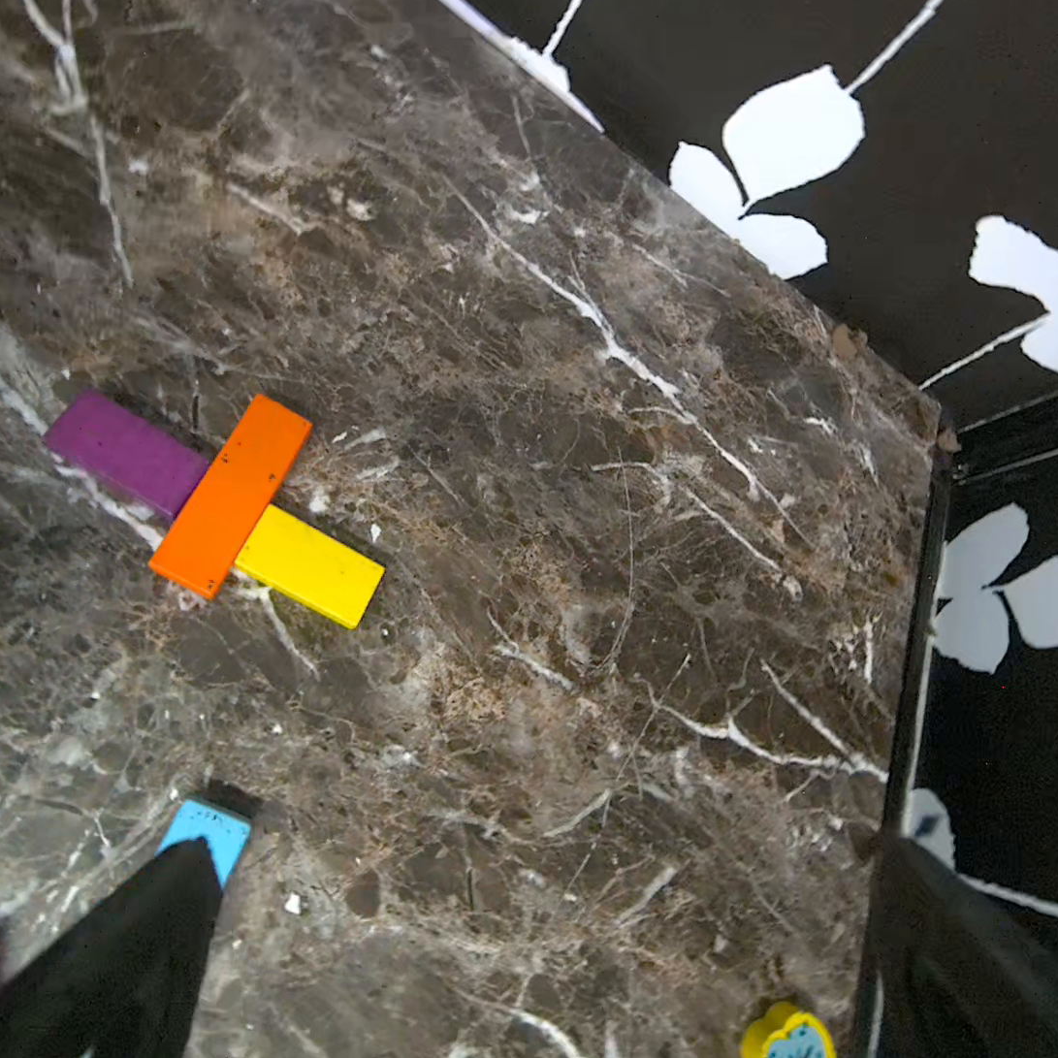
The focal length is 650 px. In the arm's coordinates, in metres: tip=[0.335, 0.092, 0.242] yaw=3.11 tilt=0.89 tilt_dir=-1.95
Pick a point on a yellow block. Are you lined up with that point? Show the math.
Yellow block: pixel (293, 557)
Spot straight below the gripper: (338, 795)
Offset right in the picture ~ -0.033 m
Offset up in the picture ~ 0.095 m
Picture right, in the arm's axes = (cos(yaw), sin(yaw)) = (cos(3.11), sin(3.11)) = (-1.000, 0.032)
Picture up, in the arm's axes = (-sin(yaw), cos(yaw)) = (-0.032, -1.000)
Move = offset right * picture right + offset up * picture up = -0.033 * (-1.000, 0.032) + 0.095 * (-0.032, -1.000) = (0.030, -0.096) m
New position = tip + move = (0.335, 0.092) + (0.030, -0.096) = (0.365, -0.004) m
Length of the move = sqrt(0.030**2 + (-0.096)**2) = 0.101 m
Lined up (within 0.02 m)? 0.101 >= 0.02, so no
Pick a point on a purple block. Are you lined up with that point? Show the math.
Purple block: pixel (99, 435)
Spot straight below the gripper: (338, 795)
Offset right in the picture ~ -0.117 m
Offset up in the picture ~ 0.134 m
Picture right, in the arm's axes = (cos(yaw), sin(yaw)) = (cos(3.11), sin(3.11)) = (-1.000, 0.032)
Picture up, in the arm's axes = (-sin(yaw), cos(yaw)) = (-0.032, -1.000)
Move = offset right * picture right + offset up * picture up = -0.117 * (-1.000, 0.032) + 0.134 * (-0.032, -1.000) = (0.113, -0.138) m
New position = tip + move = (0.335, 0.092) + (0.113, -0.138) = (0.448, -0.046) m
Length of the move = sqrt(0.113**2 + (-0.138)**2) = 0.178 m
Lined up (within 0.02 m)? 0.178 >= 0.02, so no
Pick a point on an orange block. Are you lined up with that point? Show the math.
Orange block: pixel (208, 532)
Spot straight below the gripper: (338, 795)
Offset right in the picture ~ -0.069 m
Offset up in the picture ~ 0.101 m
Picture right, in the arm's axes = (cos(yaw), sin(yaw)) = (cos(3.11), sin(3.11)) = (-1.000, 0.032)
Picture up, in the arm's axes = (-sin(yaw), cos(yaw)) = (-0.032, -1.000)
Move = offset right * picture right + offset up * picture up = -0.069 * (-1.000, 0.032) + 0.101 * (-0.032, -1.000) = (0.066, -0.103) m
New position = tip + move = (0.335, 0.092) + (0.066, -0.103) = (0.401, -0.011) m
Length of the move = sqrt(0.066**2 + (-0.103)**2) = 0.122 m
Lined up (within 0.02 m)? 0.122 >= 0.02, so no
